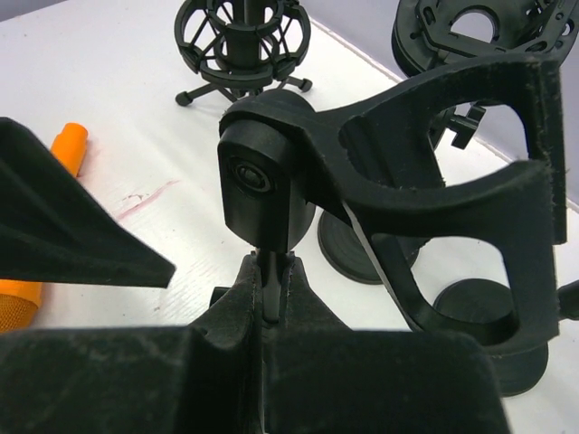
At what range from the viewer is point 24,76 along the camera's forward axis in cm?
45.9

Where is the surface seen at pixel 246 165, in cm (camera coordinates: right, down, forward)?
(-1.1, -1.3, 8.4)

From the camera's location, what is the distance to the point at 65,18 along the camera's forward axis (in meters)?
0.525

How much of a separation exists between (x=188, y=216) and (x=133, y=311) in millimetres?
110

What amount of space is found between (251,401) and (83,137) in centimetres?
42.4

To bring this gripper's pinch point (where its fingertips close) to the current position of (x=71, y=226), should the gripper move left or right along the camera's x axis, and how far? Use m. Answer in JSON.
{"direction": "left", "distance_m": 0.067}

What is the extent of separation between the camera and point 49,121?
42.7 cm

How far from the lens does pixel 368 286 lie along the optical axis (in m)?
0.361

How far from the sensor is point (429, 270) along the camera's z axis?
375 mm

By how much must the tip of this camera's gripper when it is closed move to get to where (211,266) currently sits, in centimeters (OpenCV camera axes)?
(-7.5, 2.8, 20.7)

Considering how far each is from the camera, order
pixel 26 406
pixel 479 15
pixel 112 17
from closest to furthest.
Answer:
pixel 26 406 → pixel 479 15 → pixel 112 17

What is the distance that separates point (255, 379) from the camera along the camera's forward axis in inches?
2.54

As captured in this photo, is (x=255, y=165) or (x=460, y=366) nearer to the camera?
(x=460, y=366)

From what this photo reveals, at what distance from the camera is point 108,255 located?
0.118 meters

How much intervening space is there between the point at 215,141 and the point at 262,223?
1.180ft

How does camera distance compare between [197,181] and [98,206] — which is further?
[197,181]

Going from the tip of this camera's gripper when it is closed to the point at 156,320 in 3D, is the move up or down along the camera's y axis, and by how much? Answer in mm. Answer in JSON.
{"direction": "down", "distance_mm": 74}

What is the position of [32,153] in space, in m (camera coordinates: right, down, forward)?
(-0.092, -0.023, 0.124)

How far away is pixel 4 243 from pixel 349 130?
0.092m

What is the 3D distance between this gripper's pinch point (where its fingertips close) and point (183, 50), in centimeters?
18.3

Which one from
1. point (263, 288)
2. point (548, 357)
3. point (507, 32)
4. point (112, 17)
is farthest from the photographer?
point (112, 17)

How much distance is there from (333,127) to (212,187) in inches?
13.31

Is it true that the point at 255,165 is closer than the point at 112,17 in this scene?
Yes

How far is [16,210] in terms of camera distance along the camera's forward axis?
10.5cm

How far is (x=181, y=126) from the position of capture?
44.2cm

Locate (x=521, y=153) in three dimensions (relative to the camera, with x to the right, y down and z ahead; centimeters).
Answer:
(30.4, -8.7, 46.6)

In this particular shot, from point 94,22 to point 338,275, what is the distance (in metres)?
0.519
